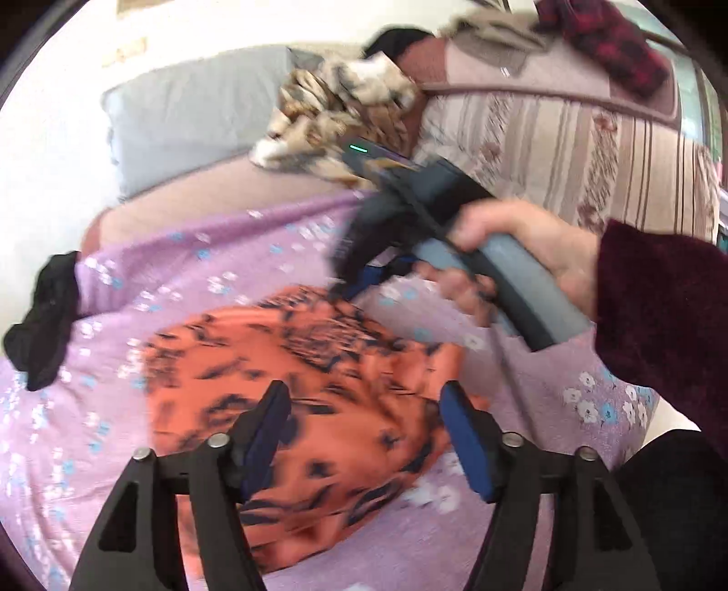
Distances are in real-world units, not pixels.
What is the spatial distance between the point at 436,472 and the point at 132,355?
1.441 ft

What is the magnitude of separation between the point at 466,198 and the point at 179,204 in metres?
0.59

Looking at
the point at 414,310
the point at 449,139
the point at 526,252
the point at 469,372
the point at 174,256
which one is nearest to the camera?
the point at 526,252

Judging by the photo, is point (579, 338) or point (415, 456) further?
point (579, 338)

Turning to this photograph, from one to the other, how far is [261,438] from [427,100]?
83.9 cm

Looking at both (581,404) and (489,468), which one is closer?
(489,468)

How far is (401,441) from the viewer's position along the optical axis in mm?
159

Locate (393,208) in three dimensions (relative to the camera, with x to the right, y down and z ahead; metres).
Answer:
(0.020, -0.066, 0.168)

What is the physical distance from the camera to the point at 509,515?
1.72 inches

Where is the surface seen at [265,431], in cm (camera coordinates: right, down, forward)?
(-3.2, 4.0, 8.4)

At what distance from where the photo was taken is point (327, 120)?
590 millimetres

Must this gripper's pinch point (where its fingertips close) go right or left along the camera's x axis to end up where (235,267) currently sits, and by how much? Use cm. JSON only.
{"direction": "left", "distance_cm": 24.4}

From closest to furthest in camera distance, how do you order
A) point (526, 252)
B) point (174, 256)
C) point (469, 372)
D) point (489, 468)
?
point (489, 468) < point (526, 252) < point (469, 372) < point (174, 256)

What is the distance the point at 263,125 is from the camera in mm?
598

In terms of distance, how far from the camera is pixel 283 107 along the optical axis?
1.897 ft

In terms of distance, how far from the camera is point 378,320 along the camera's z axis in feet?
1.14

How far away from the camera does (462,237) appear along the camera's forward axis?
0.15 meters

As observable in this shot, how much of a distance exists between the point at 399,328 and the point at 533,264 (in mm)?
204

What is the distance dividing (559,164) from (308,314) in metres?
0.51

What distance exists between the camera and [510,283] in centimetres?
14.7

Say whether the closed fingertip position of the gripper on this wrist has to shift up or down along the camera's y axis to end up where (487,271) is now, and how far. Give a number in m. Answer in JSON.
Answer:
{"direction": "up", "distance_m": 0.060}

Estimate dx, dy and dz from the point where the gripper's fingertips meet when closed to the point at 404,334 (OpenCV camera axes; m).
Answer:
(0.048, -0.009, 0.192)

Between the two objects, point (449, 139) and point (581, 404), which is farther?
point (449, 139)

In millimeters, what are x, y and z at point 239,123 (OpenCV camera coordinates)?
(-324, -497, 559)

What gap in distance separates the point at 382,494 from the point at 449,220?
17.6 centimetres

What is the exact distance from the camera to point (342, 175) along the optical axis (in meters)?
0.62

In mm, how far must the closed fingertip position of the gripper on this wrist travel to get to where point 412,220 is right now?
106
